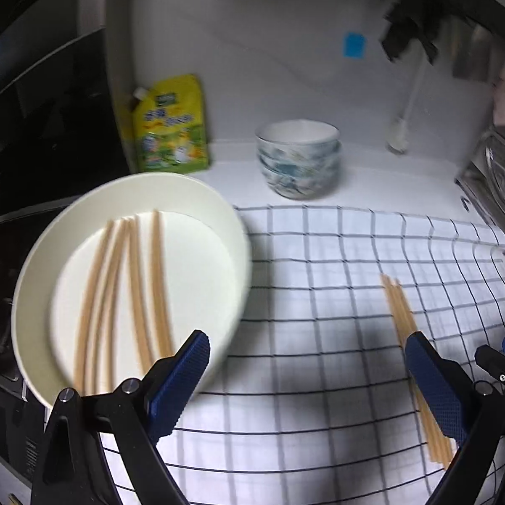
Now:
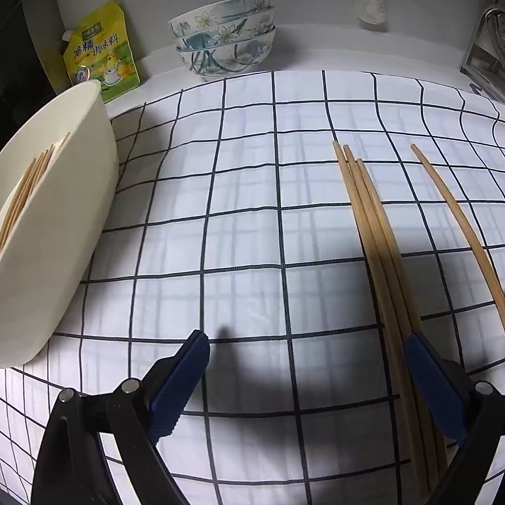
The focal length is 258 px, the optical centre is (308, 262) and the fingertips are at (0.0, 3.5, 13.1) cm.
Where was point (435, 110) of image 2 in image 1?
[437, 242]
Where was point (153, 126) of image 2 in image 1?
[248, 234]
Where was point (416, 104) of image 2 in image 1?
[425, 238]
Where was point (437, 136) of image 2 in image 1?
[436, 260]
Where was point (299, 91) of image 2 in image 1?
[355, 226]
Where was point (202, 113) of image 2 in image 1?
[289, 235]
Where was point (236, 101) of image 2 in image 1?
[314, 228]
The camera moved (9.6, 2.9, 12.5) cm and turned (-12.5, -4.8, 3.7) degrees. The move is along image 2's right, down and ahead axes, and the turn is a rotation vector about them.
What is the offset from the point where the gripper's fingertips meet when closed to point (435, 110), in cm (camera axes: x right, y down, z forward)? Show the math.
Match in image 1: (437, 242)
Lens distortion: too large to triangulate
Depth by eye ≈ 20.1 cm
Right of the camera ≈ 12.7 cm
Down from the camera ≈ -15.1 cm
From the fingertips = (right, down, depth) − fingertips = (12.7, -15.1, 20.1) − (0.0, 3.5, 13.1) = (12.7, -18.6, 7.0) cm
If I closed now, would that point be between the fingertips? no
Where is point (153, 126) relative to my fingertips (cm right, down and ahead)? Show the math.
Match in image 1: (248, 234)
Lens distortion: too large to triangulate
Depth by eye ≈ 19.2 cm
Right of the camera ≈ -15.1 cm
Down from the camera ≈ -13.2 cm
From the fingertips = (right, down, depth) − fingertips = (-15.1, -13.2, 19.2) − (0.0, 3.5, 13.1) = (-15.1, -16.7, 6.1) cm
If I closed now, would that point be between the fingertips? no
